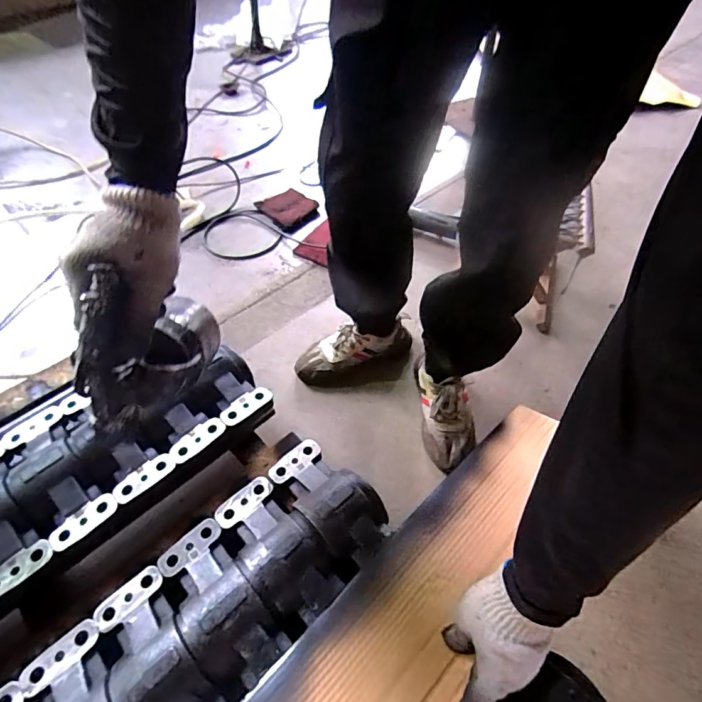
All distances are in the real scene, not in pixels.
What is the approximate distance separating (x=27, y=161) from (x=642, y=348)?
5.460 ft

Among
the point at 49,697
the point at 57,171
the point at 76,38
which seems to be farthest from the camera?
the point at 76,38

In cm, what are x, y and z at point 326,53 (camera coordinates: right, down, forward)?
(-11.5, -141.4, 204.4)

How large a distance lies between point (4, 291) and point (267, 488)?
987 mm

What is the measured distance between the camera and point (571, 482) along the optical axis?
1.055ft

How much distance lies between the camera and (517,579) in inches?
14.61

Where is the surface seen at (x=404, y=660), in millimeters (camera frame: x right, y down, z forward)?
(56, 325, 452)

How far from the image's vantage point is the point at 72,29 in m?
1.769

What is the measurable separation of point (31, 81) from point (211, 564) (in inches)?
75.77

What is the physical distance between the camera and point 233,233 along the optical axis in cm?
115.3

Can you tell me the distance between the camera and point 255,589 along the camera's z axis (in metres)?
0.505

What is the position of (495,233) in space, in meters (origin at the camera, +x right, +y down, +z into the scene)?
(0.175, -0.143, 0.521)

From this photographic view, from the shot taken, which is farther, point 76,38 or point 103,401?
point 76,38

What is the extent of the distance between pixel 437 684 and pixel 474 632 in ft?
0.275

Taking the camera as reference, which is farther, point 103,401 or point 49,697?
point 49,697

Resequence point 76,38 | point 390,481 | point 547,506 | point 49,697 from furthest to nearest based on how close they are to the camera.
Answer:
point 76,38 > point 390,481 > point 49,697 > point 547,506

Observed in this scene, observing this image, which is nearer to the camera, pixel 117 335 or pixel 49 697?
pixel 117 335

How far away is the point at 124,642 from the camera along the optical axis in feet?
1.614

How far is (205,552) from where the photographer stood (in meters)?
0.553

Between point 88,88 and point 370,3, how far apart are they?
1.715 metres

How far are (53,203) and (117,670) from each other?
1.187 metres

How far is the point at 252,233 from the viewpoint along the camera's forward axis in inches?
46.08

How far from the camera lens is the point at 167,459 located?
23.84 inches
